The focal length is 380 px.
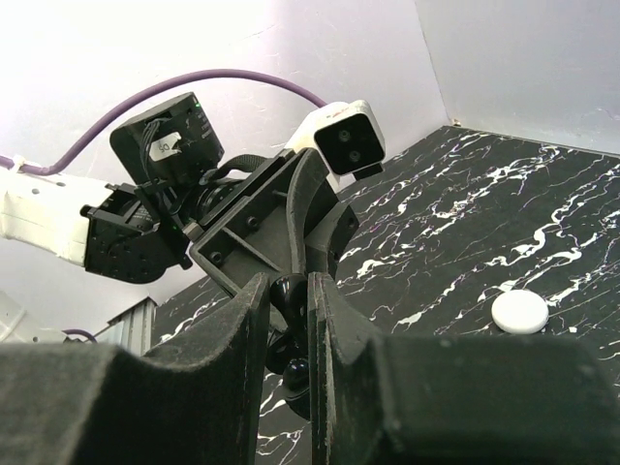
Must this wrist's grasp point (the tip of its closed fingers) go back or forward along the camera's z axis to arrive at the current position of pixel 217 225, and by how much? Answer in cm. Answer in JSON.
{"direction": "forward", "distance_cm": 7.3}

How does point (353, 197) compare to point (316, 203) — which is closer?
point (316, 203)

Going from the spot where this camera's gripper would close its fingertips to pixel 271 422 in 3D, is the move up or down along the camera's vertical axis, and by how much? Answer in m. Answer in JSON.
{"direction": "down", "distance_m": 0.186}

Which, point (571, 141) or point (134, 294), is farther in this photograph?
point (134, 294)

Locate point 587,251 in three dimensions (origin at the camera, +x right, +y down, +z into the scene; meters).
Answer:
(0.297, 0.016, 0.405)

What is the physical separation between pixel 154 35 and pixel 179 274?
43.4 centimetres

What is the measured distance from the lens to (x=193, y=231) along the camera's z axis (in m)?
0.220

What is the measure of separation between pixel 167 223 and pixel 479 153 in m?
0.561

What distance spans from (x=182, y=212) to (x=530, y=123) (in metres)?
0.605

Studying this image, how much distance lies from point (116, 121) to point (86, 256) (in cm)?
40.5

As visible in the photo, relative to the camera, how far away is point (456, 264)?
47.5 cm

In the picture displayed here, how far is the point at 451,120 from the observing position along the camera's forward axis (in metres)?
0.825

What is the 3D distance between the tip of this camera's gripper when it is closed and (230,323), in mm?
61

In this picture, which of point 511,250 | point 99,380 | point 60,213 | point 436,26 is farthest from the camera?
point 436,26

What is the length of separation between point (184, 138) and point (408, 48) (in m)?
0.640

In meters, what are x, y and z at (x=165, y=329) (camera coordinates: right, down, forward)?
(-0.254, 0.164, 0.663)

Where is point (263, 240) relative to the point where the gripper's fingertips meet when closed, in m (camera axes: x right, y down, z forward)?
(-0.019, -0.014, 0.072)

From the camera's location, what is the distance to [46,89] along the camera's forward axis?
23.04 inches

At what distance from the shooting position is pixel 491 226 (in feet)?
1.642

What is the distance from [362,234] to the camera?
0.621 meters

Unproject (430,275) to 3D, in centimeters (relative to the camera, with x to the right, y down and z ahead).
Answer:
(15.1, 5.0, 48.0)

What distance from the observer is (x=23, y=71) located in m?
0.567

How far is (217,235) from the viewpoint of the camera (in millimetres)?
217

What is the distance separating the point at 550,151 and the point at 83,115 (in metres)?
0.739

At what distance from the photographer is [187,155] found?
272 mm

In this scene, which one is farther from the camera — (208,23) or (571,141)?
(208,23)

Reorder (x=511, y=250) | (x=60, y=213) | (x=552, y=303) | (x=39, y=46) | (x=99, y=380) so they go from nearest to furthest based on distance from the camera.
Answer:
(x=99, y=380)
(x=60, y=213)
(x=552, y=303)
(x=511, y=250)
(x=39, y=46)
